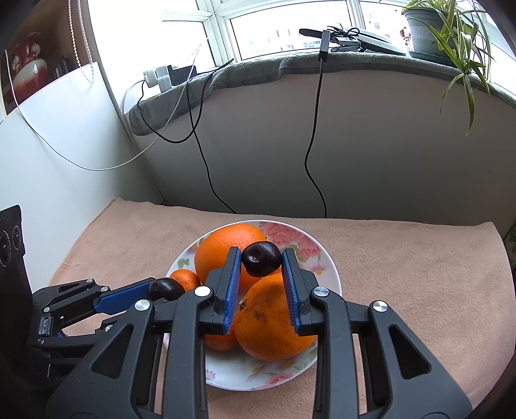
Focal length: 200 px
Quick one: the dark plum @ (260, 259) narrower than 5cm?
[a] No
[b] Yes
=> b
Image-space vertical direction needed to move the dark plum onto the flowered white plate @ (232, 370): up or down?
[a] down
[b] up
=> a
